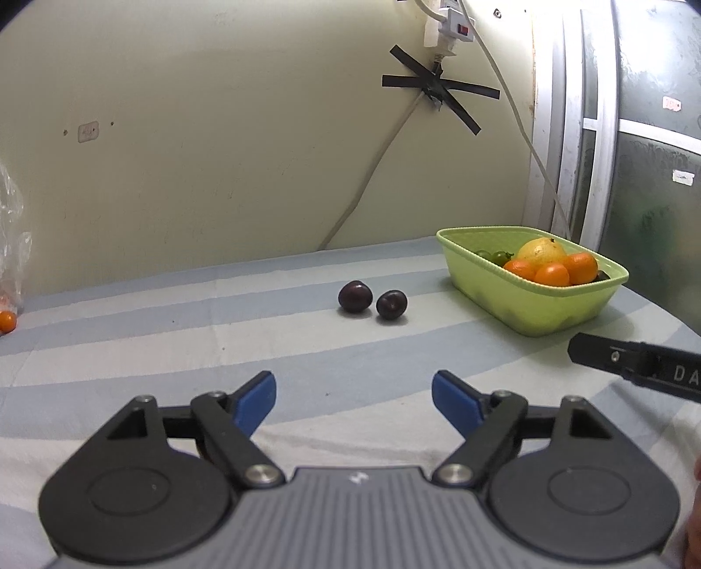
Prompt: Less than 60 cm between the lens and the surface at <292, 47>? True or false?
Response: true

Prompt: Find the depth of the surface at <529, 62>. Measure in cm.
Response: 44.0 cm or so.

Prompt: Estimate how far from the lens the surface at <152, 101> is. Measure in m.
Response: About 0.288 m.

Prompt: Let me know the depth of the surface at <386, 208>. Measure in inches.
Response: Close to 18.9 in.

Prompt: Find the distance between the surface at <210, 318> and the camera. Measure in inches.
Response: The surface at <210, 318> sits about 10.7 in away.

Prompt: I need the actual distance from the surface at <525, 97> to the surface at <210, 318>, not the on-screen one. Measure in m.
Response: Straight line: 0.642 m.

